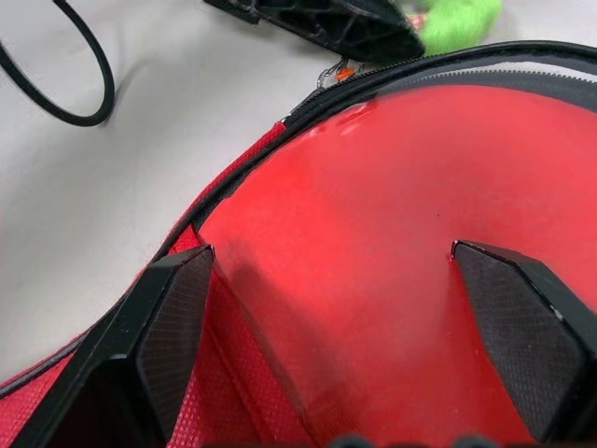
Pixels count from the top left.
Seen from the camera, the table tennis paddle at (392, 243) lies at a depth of 10.9cm.
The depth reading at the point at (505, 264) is 7.8cm.
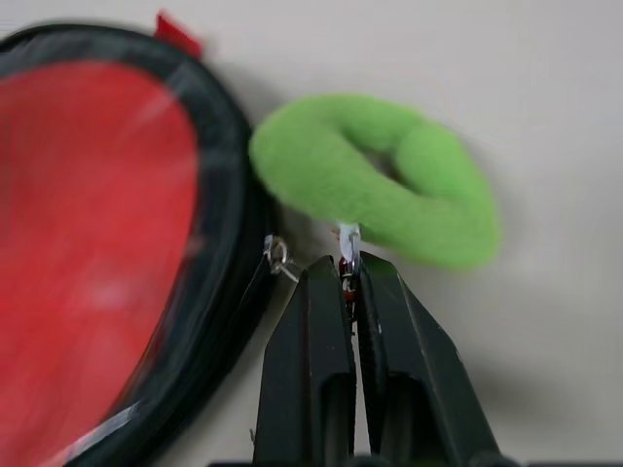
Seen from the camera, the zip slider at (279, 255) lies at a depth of 11.8cm.
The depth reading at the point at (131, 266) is 12.7cm.
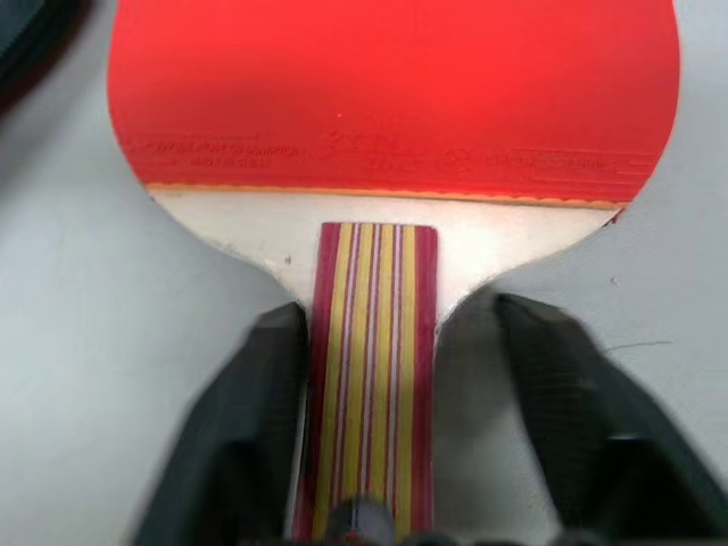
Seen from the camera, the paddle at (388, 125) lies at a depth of 10.4cm.
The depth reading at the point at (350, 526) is 6.8cm.
